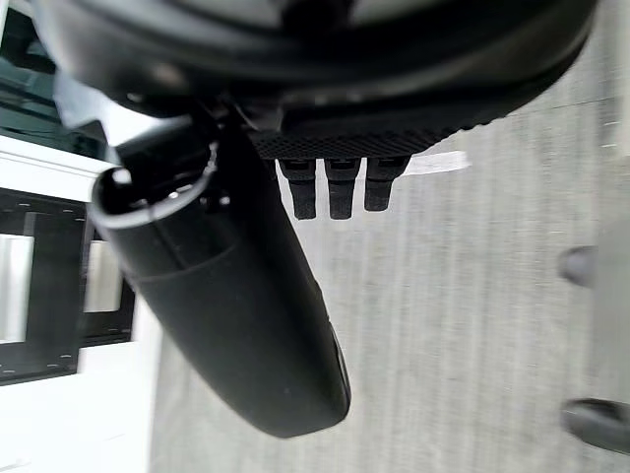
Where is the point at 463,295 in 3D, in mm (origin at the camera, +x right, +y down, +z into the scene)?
(282, 106, 581)

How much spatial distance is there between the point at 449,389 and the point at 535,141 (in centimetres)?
49.1

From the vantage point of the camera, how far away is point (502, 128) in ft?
1.86

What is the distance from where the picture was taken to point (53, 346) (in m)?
0.84

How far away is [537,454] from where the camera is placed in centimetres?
48.2

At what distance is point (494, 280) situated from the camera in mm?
550

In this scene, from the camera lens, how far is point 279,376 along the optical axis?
63 millimetres

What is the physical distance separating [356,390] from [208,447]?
2.297 feet

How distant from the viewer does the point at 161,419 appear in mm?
1276

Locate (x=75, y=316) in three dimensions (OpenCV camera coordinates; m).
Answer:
(-0.725, 0.225, 0.881)

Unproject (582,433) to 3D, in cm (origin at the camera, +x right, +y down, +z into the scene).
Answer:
(41.0, 29.9, 45.0)

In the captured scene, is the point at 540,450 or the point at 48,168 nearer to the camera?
the point at 540,450

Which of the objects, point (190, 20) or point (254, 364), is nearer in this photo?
point (190, 20)

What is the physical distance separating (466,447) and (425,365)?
154 millimetres

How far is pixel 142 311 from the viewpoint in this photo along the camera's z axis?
130.6 centimetres

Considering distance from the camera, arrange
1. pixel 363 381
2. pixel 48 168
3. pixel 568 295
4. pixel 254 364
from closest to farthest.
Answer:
pixel 254 364, pixel 568 295, pixel 363 381, pixel 48 168

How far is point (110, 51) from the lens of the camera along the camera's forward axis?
41mm

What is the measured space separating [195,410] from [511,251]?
1179 millimetres

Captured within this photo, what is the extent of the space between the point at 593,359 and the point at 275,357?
0.61 m

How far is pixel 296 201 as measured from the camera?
16.0cm

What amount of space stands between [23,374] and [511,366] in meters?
1.19

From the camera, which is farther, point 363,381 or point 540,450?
point 363,381

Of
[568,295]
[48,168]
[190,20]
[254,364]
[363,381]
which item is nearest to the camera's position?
[190,20]
